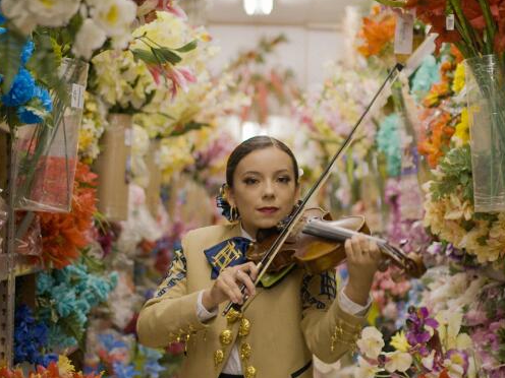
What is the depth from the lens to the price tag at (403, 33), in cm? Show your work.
Edge pixels: (404, 11), (403, 56)
True span across the line of sight ~ 13.4 cm
Span in pixels = sqrt((404 - 403)**2 + (56 - 11)**2) = 45 px
Focal length ~ 870 px
Depth = focal length * true span / span in pixels = 870 * 13.4 / 45 = 259.1 cm
